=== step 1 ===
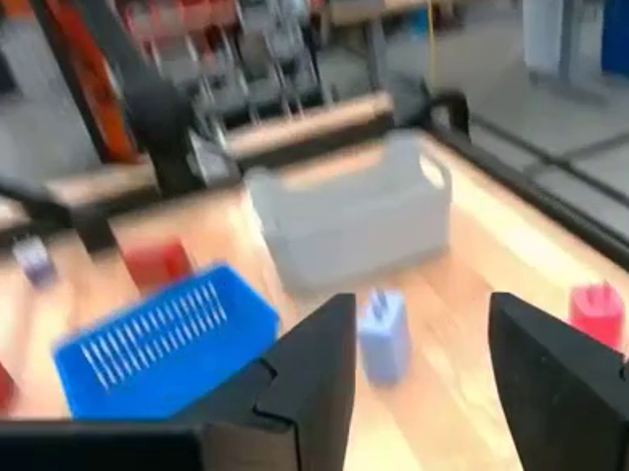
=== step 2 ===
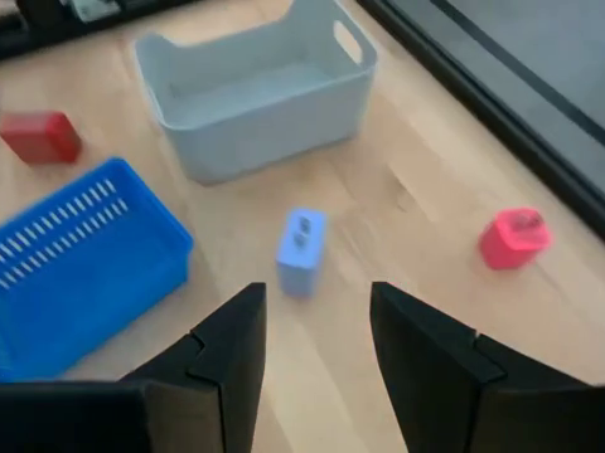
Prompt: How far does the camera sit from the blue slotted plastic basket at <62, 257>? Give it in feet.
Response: 1.1

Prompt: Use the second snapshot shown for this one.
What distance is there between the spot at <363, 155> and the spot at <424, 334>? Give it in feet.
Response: 1.1

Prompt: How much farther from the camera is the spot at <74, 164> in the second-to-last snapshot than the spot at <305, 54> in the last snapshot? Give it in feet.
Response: 7.7

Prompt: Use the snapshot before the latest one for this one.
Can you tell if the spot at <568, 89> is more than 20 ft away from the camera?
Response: no

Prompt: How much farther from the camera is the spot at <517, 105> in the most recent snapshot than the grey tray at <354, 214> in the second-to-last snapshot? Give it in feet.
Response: 3.8

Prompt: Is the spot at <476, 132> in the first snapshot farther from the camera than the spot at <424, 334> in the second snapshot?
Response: yes

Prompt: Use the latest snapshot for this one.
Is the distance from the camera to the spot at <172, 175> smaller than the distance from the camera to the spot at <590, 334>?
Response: no

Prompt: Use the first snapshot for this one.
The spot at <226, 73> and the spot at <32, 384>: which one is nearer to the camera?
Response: spot at <32, 384>

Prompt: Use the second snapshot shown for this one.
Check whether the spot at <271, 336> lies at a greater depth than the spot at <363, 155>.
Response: no

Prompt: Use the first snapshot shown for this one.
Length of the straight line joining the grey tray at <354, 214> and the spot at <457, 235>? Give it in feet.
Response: 0.5

